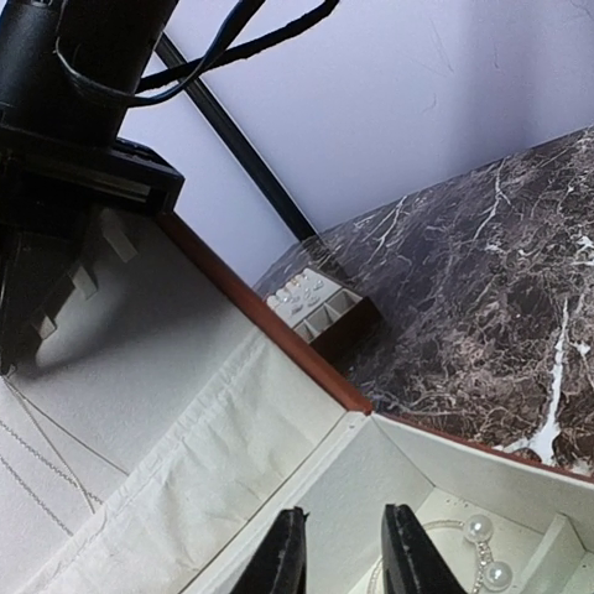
Left or right: where is the jewelry @ (491, 574) relative to the jaws?

right

Left or right of the claw is the box @ (264, 433)?

left

Forward gap along the gripper's pointing direction between gripper tips and the box @ (264, 433) in centimetres? A rough figure will do.

7 cm

Does pointing the jaws straight at the jewelry @ (491, 574) require an upward or a downward shift in the gripper camera image?

down

